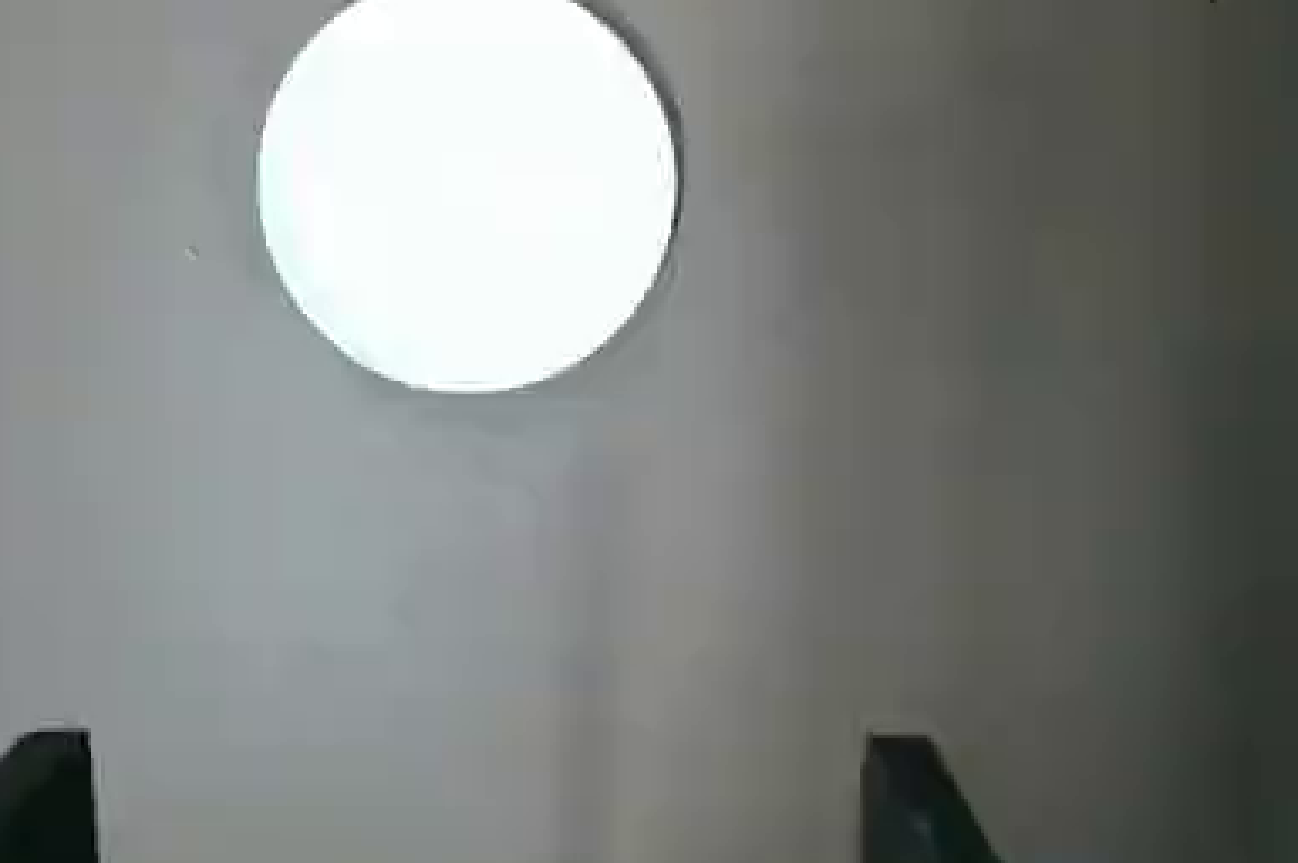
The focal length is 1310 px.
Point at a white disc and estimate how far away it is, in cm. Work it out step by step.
Position in the image: (470, 153)
Edges: (261, 183), (675, 183)
Size in pixels = 675 - 261 = 414 px
Physical size ≈ 18.6 cm
Distance = focal length × physical size / size in pixels = 1310 × 18.6 / 414 = 58.9 cm
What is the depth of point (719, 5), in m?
0.582
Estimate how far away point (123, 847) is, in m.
0.649
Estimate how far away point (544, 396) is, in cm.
61.0
